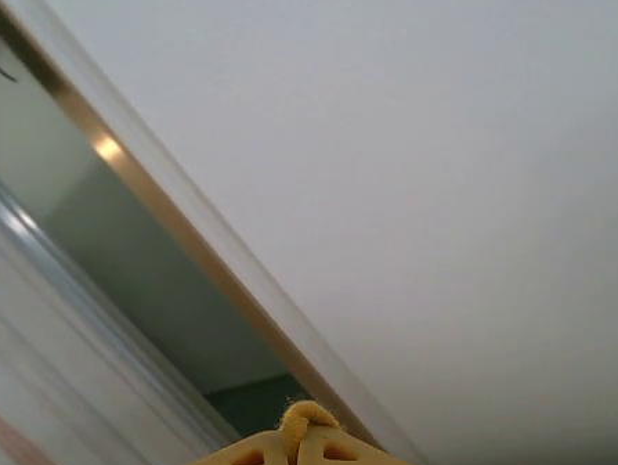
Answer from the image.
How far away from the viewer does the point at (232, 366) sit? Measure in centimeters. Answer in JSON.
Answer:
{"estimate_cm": 363.8}
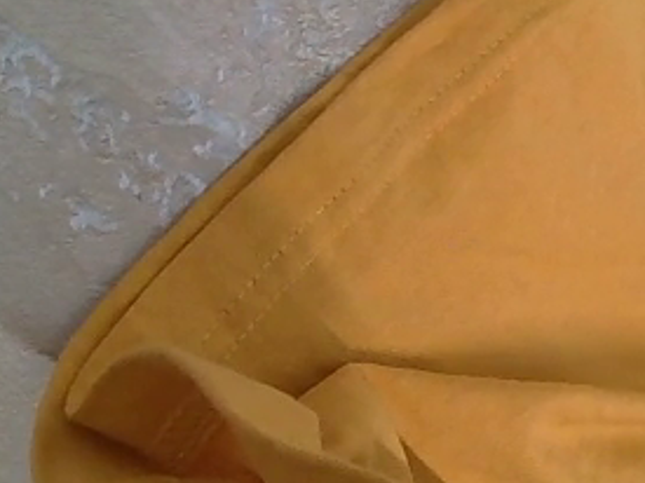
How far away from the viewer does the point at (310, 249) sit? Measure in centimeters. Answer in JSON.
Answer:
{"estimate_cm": 19.4}
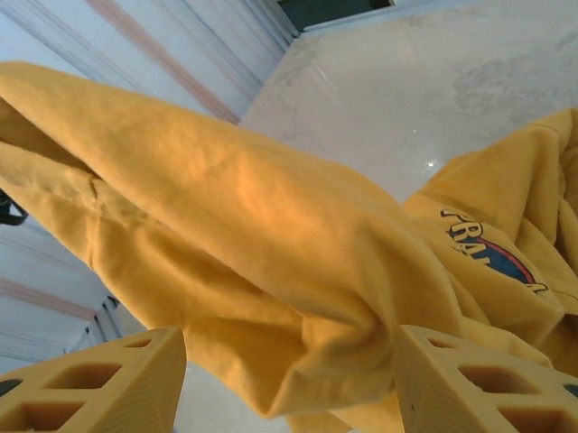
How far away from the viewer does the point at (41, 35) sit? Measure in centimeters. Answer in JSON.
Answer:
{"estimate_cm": 58.8}
